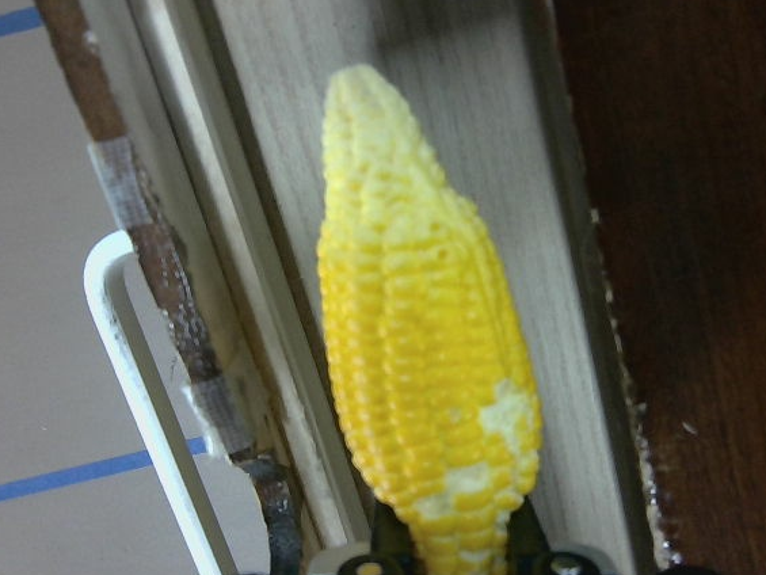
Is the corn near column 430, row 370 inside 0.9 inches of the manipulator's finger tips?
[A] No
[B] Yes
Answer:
[A] No
